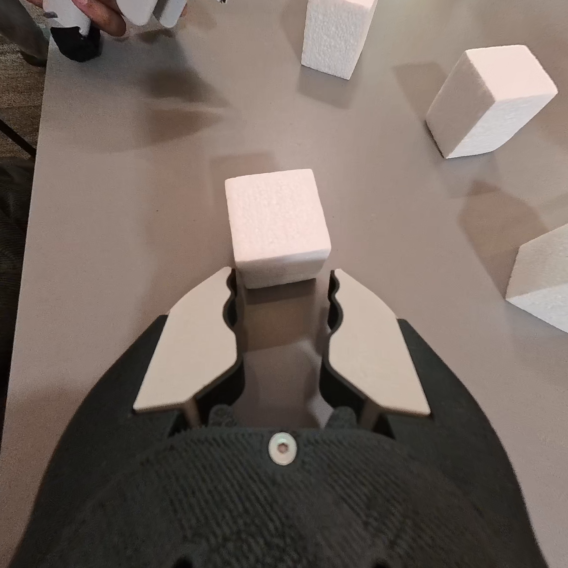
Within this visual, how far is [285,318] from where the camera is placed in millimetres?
156

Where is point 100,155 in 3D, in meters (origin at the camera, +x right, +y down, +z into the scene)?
(-0.143, -0.100, 0.186)

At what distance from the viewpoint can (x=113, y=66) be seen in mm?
214

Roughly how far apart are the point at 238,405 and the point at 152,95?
25.8cm

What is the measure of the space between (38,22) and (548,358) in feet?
6.220

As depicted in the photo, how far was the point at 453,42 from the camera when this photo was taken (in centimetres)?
24.8

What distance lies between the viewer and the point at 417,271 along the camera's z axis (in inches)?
6.72

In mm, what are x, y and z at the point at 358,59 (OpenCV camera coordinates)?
(73, -219, 233)

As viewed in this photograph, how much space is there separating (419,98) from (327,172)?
126 mm

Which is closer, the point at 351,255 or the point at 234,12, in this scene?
the point at 351,255

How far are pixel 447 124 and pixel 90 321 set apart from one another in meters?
0.298

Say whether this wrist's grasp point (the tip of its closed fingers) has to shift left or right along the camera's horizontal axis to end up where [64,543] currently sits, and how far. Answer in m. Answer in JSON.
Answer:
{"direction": "left", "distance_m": 0.035}

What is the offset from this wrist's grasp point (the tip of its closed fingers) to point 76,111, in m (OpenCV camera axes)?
(-0.171, -0.136, 0.051)

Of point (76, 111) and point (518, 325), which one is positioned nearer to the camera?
point (518, 325)

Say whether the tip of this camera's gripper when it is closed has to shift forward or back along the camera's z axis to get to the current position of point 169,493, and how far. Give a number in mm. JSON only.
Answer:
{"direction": "back", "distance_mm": 102}

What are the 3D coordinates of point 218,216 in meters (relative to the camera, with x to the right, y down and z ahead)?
(-0.049, -0.050, 0.176)

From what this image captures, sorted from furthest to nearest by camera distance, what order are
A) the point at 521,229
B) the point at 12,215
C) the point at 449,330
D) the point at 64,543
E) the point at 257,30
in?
the point at 257,30 → the point at 12,215 → the point at 521,229 → the point at 449,330 → the point at 64,543

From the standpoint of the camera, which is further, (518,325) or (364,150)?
(364,150)

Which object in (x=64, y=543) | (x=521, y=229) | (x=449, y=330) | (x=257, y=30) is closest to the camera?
(x=64, y=543)

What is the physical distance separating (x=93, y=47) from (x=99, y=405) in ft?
0.997

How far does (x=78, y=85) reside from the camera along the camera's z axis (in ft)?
0.673

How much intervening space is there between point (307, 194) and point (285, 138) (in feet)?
0.345

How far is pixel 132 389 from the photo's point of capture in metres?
0.066

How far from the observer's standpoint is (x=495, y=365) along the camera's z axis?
6.05 inches

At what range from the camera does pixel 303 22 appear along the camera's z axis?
24.5 cm

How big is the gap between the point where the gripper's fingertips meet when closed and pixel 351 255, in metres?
0.057

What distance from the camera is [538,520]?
13.0 centimetres
